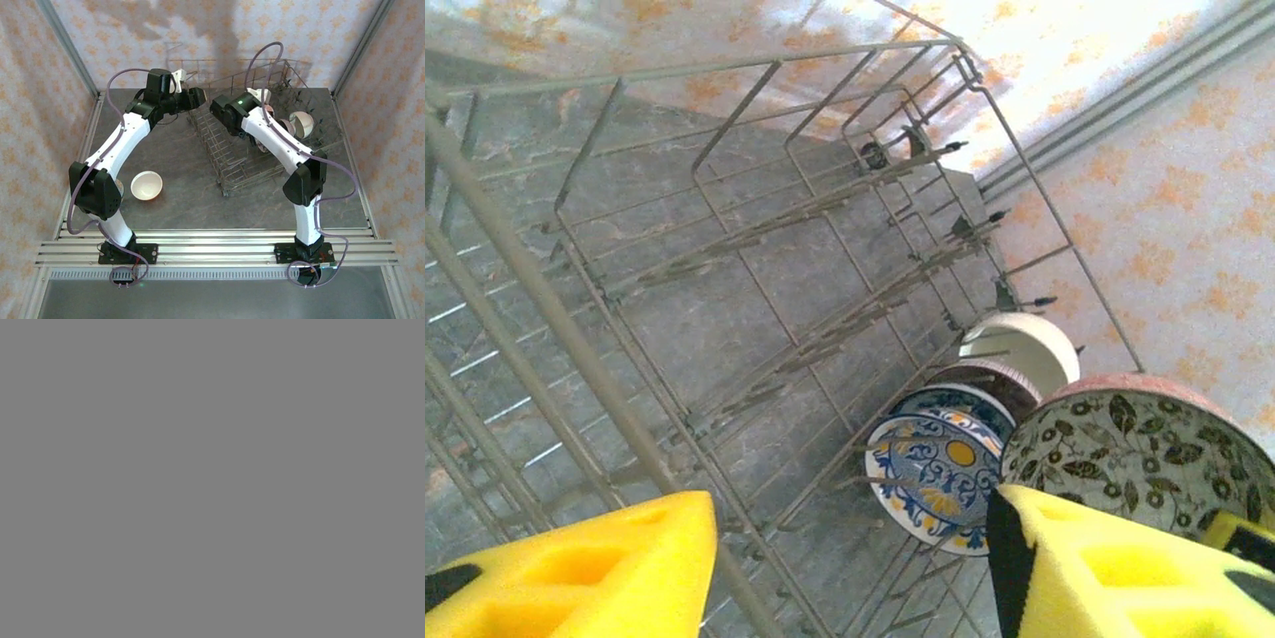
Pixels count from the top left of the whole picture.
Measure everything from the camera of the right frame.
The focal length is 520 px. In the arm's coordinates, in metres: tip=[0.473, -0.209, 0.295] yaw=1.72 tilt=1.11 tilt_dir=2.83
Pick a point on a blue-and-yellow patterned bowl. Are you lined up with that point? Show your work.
Blue-and-yellow patterned bowl: at (936, 471)
Where the gripper would land if it went straight down: (519, 565)
Error right in the picture ≈ 0.271 m
Error up in the picture ≈ 0.074 m
Picture right, in the arm's axes = (cos(yaw), sin(yaw)) = (cos(1.72), sin(1.72)) = (-0.149, 0.989)
Picture up, in the arm's axes = (-sin(yaw), cos(yaw)) = (-0.989, -0.149)
Move = error right × picture right + error up × picture up = 0.271 × (-0.149, 0.989) + 0.074 × (-0.989, -0.149) = (-0.114, 0.257) m
Target = tip + move = (0.473, -0.209) + (-0.114, 0.257) = (0.359, 0.048) m
Distance to move = √((-0.114)² + 0.257²) = 0.281 m
Lined up (within 0.02 m)? 0.281 ≥ 0.02, so no
